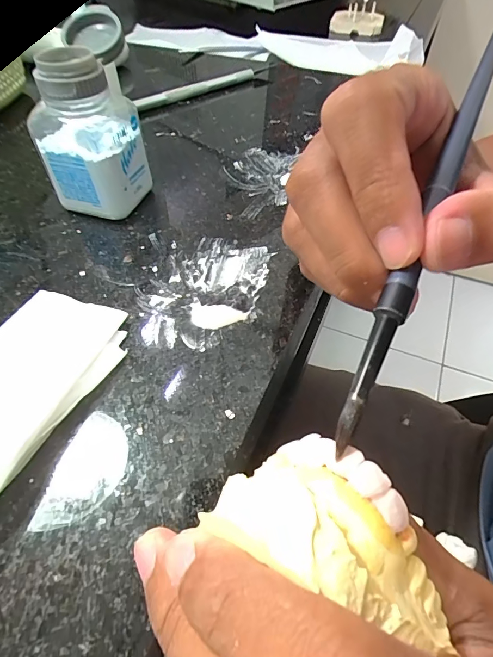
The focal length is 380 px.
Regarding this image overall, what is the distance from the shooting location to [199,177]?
0.232m

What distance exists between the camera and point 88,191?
7.45 inches

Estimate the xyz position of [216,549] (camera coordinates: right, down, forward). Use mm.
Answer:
(-6, 44, 76)

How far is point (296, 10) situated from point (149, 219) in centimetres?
47.3

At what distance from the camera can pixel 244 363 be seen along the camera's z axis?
0.148 metres

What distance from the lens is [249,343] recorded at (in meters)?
0.154

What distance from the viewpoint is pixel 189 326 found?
0.522ft

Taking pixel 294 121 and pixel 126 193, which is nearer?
pixel 126 193

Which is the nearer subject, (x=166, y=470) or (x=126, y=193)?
(x=166, y=470)

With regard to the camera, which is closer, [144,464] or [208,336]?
[144,464]

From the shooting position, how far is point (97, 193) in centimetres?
18.8

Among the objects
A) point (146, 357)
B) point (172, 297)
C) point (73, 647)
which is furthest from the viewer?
point (172, 297)

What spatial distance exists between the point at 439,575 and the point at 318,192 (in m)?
0.110

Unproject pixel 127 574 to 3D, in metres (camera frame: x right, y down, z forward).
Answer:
(-0.033, 0.068, 0.105)

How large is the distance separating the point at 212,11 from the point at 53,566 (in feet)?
2.462

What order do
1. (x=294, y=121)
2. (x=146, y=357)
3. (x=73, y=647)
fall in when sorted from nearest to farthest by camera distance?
(x=73, y=647), (x=146, y=357), (x=294, y=121)

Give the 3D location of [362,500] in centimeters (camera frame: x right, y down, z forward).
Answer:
(2.6, 3.9, 8.6)

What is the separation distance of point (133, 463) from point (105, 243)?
0.383 feet

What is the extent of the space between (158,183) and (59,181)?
5.6 cm

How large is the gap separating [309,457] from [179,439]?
0.166 feet

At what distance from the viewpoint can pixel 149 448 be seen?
127 millimetres

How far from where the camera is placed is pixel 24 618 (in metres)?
0.099

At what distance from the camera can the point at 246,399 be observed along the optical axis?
0.139m
